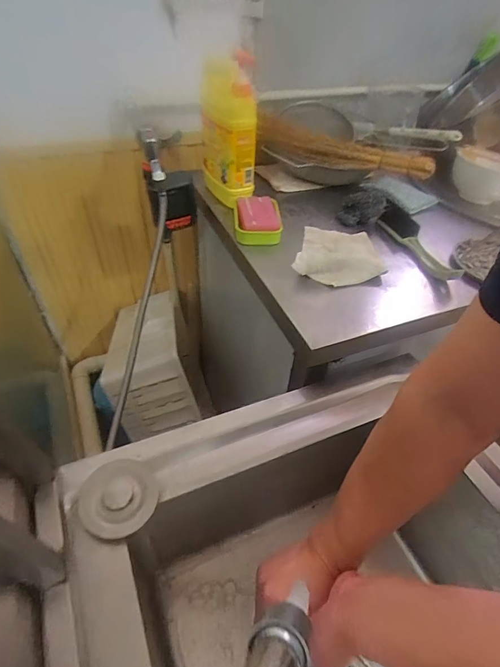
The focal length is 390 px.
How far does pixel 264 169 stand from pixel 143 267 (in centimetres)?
44.9

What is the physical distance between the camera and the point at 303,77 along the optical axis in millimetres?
909

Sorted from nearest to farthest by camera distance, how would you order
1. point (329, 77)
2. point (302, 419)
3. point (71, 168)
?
point (302, 419)
point (71, 168)
point (329, 77)

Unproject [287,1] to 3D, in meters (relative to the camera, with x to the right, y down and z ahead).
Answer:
(0.064, -0.568, 0.678)

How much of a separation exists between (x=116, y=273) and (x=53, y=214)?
0.779 feet

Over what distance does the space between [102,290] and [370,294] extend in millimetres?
779

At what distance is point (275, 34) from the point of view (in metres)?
0.743

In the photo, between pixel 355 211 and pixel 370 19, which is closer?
pixel 355 211

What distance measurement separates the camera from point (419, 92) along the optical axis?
34.88 inches

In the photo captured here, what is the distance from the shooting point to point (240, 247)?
682mm

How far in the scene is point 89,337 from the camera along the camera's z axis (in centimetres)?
116.7

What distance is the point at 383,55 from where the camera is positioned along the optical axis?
0.920 m

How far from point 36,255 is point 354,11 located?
2.872 feet

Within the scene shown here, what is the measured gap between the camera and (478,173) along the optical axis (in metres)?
0.809

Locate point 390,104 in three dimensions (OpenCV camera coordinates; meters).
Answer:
(0.313, -0.507, 0.871)

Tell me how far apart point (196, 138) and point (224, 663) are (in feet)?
3.075

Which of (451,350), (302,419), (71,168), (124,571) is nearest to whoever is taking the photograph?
(451,350)

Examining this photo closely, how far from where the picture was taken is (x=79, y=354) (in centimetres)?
117.2

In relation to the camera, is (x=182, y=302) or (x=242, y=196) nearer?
(x=242, y=196)

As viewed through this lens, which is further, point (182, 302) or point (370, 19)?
point (182, 302)

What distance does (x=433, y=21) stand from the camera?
888 millimetres

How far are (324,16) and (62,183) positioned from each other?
622 mm

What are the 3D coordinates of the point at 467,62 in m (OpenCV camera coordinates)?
(0.542, -0.677, 0.980)
